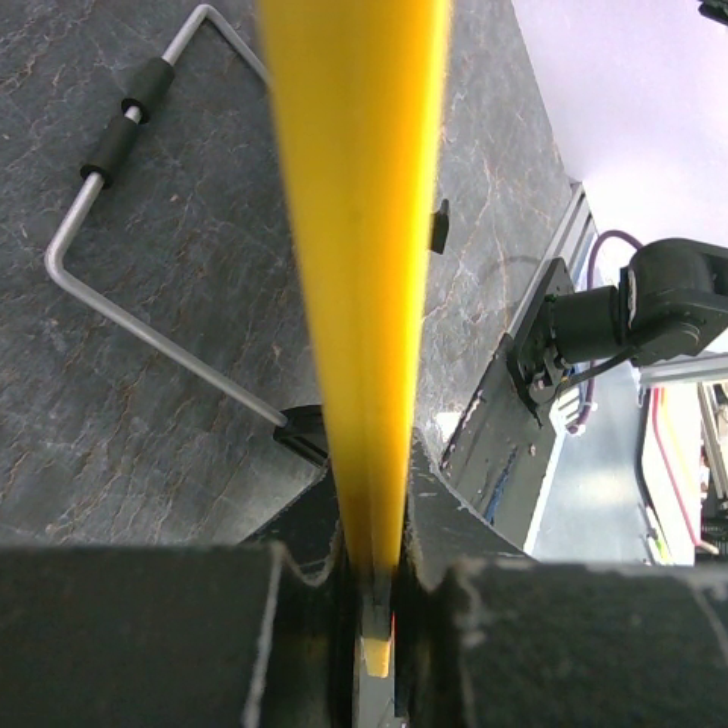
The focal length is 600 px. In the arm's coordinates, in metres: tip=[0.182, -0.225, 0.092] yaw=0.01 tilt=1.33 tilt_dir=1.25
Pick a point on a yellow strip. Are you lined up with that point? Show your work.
Yellow strip: at (357, 67)
Going straight down, the gripper lands at: (161, 471)
Offset right in the image ≈ -0.095 m (as if seen from straight overhead; perspective puts the point's pixel right of the landing spot)
Offset up in the image ≈ 0.002 m
Image right, in the arm's axes = (cos(yaw), sin(yaw)) = (cos(0.01), sin(0.01)) = (1.000, 0.010)
Image up, in the arm's axes = (-sin(yaw), cos(yaw)) = (-0.010, 1.000)
Move = offset right × image right + offset up × image up = -0.095 × (1.000, 0.010) + 0.002 × (-0.010, 1.000) = (-0.095, 0.001) m
Target = tip + move = (0.182, -0.225) + (-0.095, 0.001) = (0.087, -0.224) m
Distance to move = √((-0.095)² + 0.001²) = 0.095 m
Lined up (within 0.02 m)? 0.095 ≥ 0.02, so no
